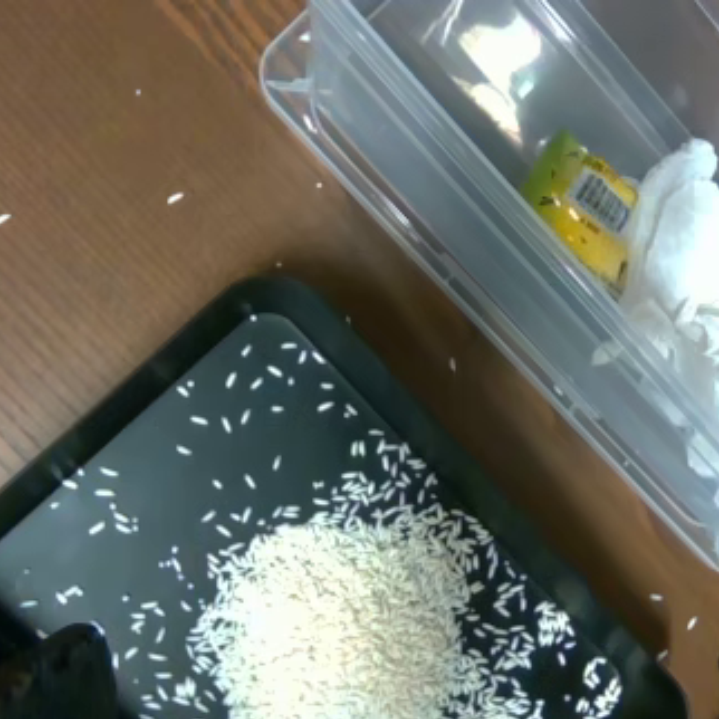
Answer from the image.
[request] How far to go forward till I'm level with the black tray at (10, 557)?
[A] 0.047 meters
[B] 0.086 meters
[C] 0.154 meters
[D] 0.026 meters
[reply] C
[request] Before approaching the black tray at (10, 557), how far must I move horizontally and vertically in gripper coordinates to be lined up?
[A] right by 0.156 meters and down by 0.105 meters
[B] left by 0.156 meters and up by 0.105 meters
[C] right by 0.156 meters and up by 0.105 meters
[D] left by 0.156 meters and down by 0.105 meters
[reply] D
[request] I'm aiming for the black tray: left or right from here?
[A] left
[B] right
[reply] A
